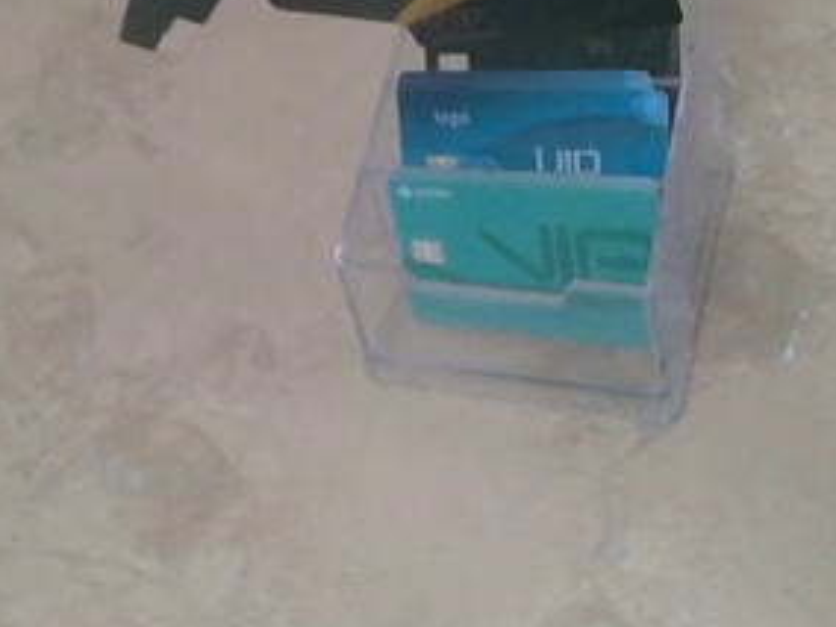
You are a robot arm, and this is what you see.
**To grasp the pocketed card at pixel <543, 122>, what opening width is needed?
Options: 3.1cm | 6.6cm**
3.1cm

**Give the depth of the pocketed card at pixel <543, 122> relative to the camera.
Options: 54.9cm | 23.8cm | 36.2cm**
36.2cm

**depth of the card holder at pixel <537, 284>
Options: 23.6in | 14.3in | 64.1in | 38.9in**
14.3in

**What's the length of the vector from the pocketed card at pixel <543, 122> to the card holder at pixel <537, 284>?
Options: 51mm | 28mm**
51mm

